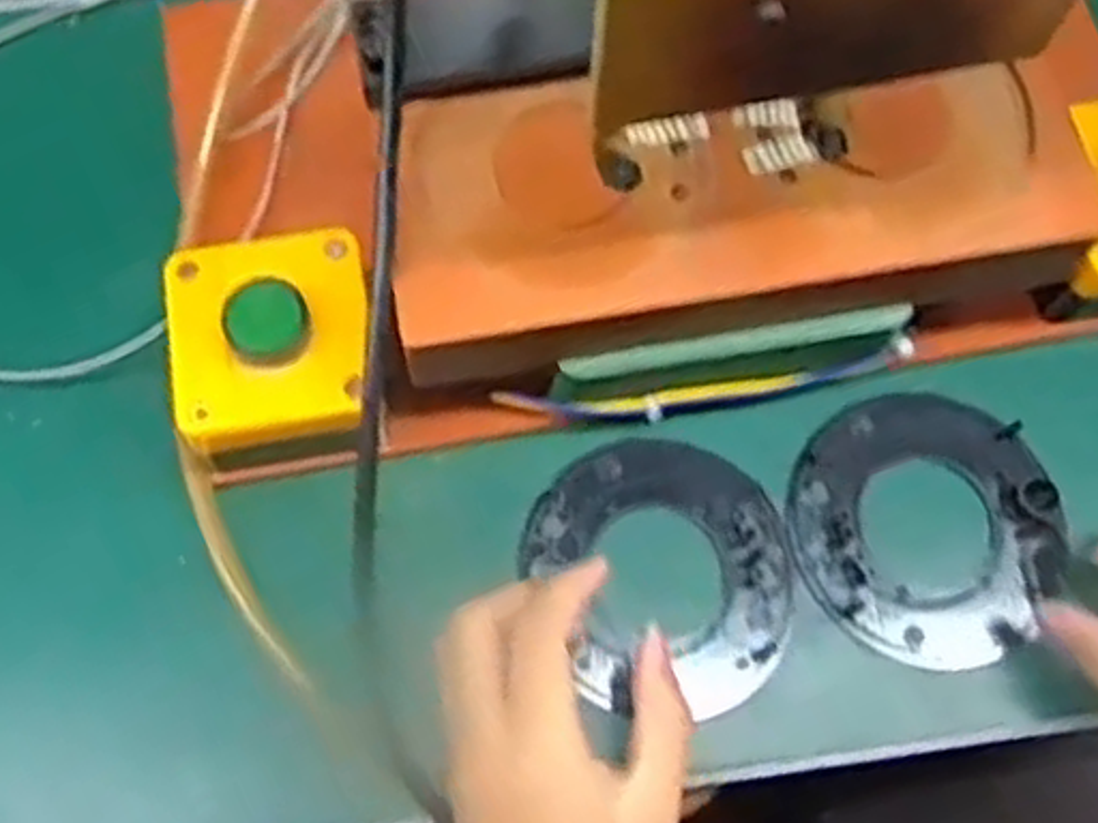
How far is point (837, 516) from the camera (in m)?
0.466
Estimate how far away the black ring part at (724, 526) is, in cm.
46.7
